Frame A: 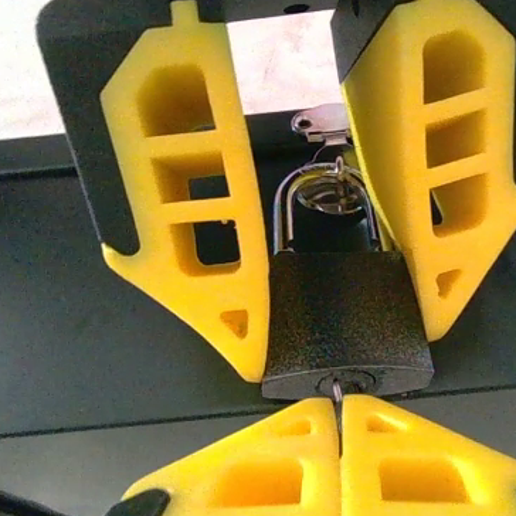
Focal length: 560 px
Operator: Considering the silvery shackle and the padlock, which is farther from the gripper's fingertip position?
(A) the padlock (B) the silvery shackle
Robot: B
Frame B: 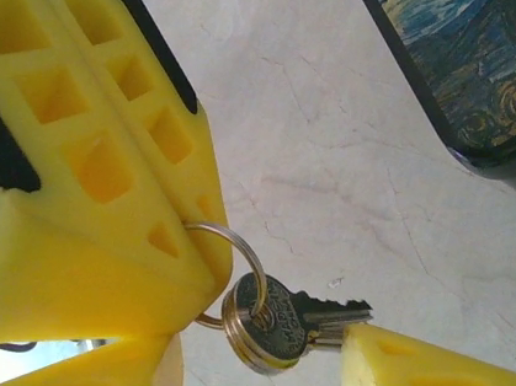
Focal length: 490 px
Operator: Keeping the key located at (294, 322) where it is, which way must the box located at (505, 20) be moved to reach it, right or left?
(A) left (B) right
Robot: A
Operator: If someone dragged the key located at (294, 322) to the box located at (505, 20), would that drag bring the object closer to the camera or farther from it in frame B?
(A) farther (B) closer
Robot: A
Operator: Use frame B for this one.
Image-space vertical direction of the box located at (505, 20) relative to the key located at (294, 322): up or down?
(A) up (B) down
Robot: A
